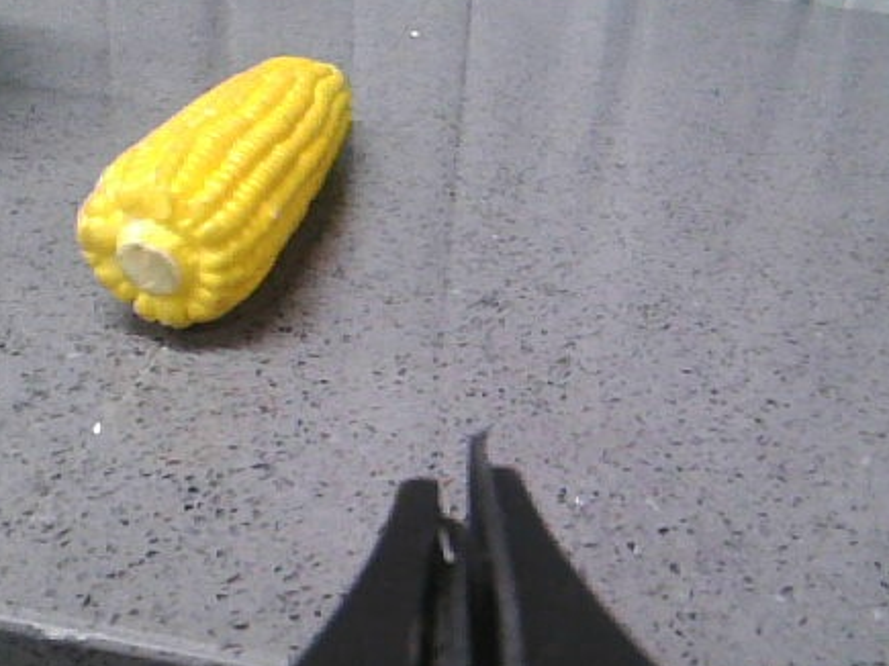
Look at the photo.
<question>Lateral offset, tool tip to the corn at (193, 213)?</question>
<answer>left: 69 millimetres</answer>
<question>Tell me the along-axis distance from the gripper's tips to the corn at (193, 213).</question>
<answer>151 millimetres</answer>
